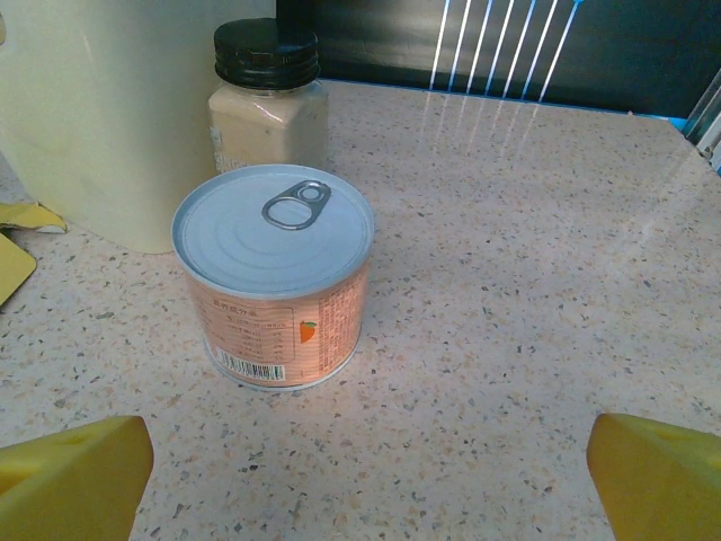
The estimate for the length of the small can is 9.4 centimeters.
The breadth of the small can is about 6.5 centimeters.
